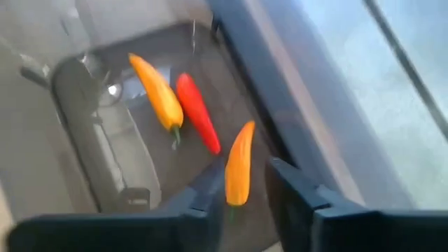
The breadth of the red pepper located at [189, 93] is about 1.2 centimeters.
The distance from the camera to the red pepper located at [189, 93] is 15.1 centimeters.
